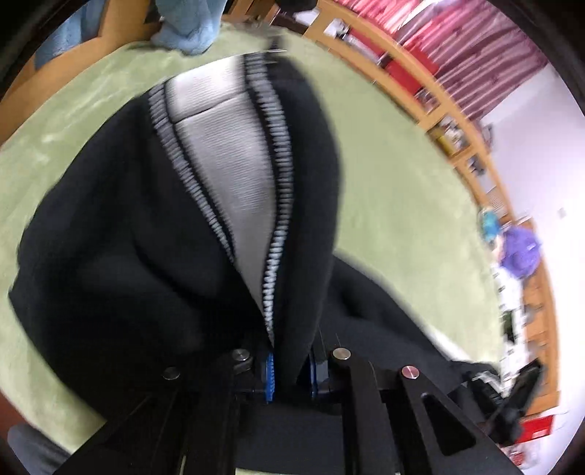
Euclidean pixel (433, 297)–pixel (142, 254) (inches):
16.6
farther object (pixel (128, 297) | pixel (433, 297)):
pixel (433, 297)
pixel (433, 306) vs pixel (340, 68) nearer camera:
pixel (433, 306)
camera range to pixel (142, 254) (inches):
4.7
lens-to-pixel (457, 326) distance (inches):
14.5
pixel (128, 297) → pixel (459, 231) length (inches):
32.7
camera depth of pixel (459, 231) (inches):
23.3
